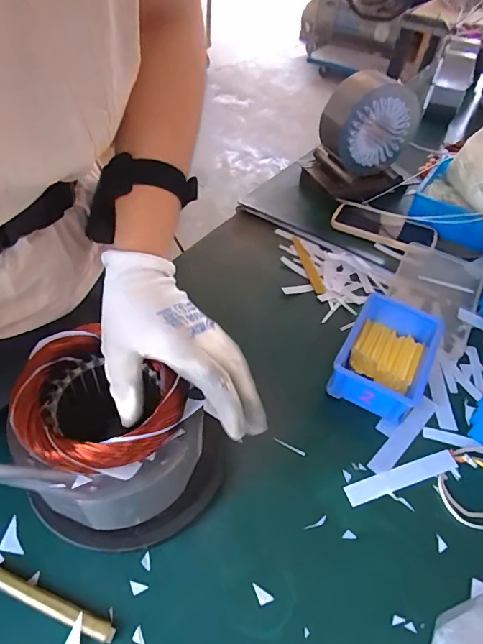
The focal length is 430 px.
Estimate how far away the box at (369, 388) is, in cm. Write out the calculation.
Edges: (409, 305), (365, 409)
Physical size: about 13.8 cm
Apparent size = sqrt((409 - 365)^2 + (409 - 305)^2) = 113 px
Distance from the camera = focal length * physical size / apparent size = 430 * 13.8 / 113 = 52.5 cm
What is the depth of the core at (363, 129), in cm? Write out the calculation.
Edges: (407, 86), (342, 166)
Physical size: about 18.2 cm
Apparent size = sqrt((407 - 342)^2 + (166 - 86)^2) = 103 px
Distance from the camera = focal length * physical size / apparent size = 430 * 18.2 / 103 = 76.0 cm
